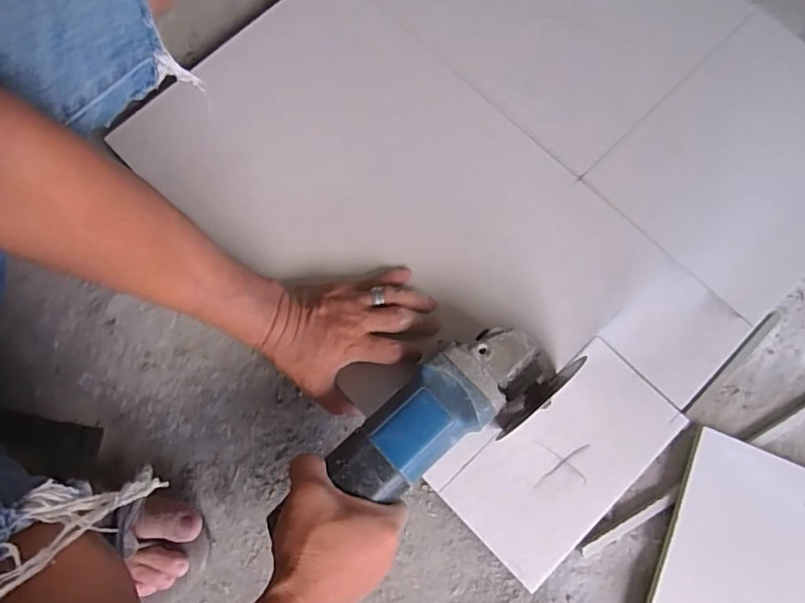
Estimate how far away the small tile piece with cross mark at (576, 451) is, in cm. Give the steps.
Opposite edges: (481, 542), (645, 380)
Physical span ≈ 20.5 cm
Span in the image = √((645 − 481)² + (542 − 380)²) = 231 px
Focal length ≈ 530 px
Depth = focal length × physical span ÷ span in the image = 530 × 20.5 ÷ 231 = 47.0 cm
